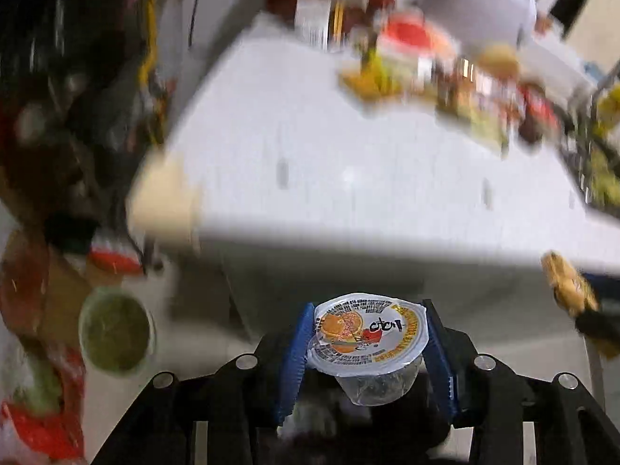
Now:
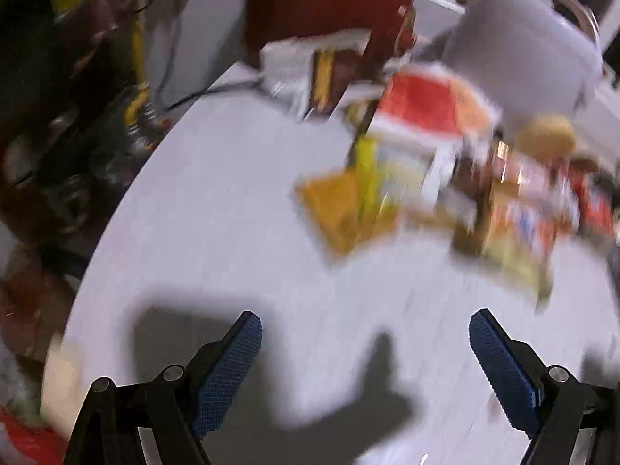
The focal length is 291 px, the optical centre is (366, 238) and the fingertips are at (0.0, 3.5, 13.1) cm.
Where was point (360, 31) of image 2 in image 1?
out of view
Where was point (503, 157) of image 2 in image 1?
[464, 66]
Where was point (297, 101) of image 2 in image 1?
[321, 34]
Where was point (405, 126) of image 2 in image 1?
[398, 47]
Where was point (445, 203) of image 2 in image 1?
[429, 89]
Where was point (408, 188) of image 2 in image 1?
[405, 81]
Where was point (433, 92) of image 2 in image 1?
[414, 27]
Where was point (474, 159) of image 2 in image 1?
[444, 71]
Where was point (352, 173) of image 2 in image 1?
[369, 69]
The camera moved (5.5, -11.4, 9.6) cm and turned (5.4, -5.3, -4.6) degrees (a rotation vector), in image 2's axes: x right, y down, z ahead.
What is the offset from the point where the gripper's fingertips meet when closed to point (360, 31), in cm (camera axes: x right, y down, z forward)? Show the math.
Same point in image 1: out of view, so can't triangulate
Depth by eye ≈ 22.0 cm
Right of the camera ≈ -0.6 cm
Down from the camera ≈ -19.2 cm
Offset = (right, down, depth) − fingertips = (-0.6, -19.2, 22.0) − (0.0, 3.5, 13.1) = (-0.6, -22.7, 8.9) cm
Would the fingertips close on that exact spot? no
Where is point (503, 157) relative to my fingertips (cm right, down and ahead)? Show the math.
Same point in image 1: (464, 66)
Lens distortion: too large to triangulate
Depth by eye ≈ 25.6 cm
Right of the camera ≈ 13.4 cm
Down from the camera ≈ -8.0 cm
Offset = (right, down, depth) − fingertips = (13.4, -8.0, 25.6) − (0.0, 3.5, 13.1) = (13.4, -11.5, 12.5) cm
Would the fingertips close on that exact spot? no
